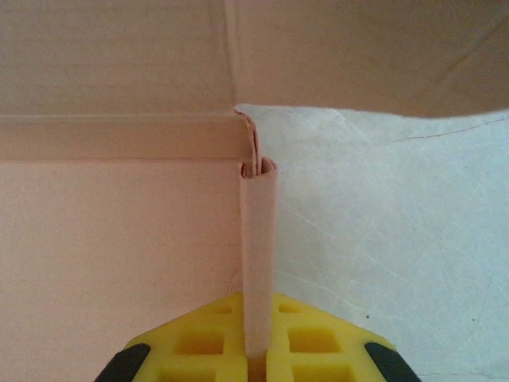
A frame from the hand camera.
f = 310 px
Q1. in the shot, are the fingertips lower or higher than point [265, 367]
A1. higher

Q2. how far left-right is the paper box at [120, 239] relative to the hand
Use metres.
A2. 0.047 to the left

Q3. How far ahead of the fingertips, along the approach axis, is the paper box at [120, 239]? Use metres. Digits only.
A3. 0.021

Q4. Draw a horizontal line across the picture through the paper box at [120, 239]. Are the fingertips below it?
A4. yes

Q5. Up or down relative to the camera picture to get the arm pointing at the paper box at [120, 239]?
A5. up

